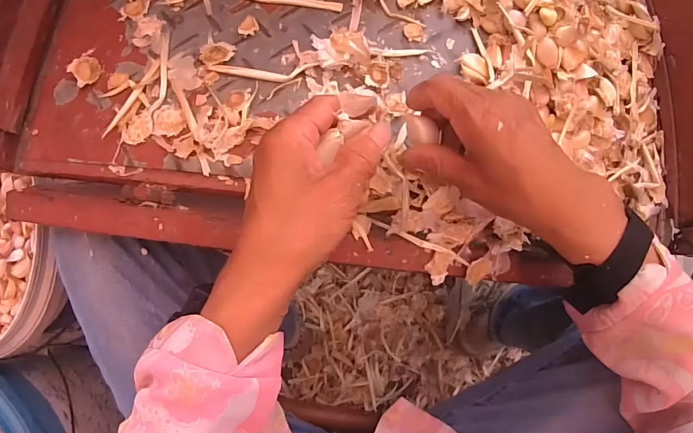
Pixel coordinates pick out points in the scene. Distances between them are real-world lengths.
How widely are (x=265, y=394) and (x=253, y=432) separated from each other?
0.138 ft

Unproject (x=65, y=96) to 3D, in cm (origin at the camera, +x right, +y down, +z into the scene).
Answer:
(-23.4, -10.5, 29.8)

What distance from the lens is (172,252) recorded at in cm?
37.2

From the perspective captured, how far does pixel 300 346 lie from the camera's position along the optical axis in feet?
2.111

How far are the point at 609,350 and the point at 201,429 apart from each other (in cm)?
27.3

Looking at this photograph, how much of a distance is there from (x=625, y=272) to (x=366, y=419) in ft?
1.142

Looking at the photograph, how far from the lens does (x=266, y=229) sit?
20.8 cm

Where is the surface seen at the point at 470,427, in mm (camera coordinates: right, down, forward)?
(118, 189, 347)

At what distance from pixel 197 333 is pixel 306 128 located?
12.1 cm

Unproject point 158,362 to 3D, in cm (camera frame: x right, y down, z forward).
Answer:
(-10.3, 8.1, 21.3)

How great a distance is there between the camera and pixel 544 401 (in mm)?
316

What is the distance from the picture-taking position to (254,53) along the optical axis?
32.7 centimetres

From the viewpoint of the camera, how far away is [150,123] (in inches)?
11.77

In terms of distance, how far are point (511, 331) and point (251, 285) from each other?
47.8 centimetres

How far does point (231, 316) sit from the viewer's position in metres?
0.205

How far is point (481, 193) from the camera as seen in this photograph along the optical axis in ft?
0.839

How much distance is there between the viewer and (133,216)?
0.294m

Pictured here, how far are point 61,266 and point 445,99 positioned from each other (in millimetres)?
335
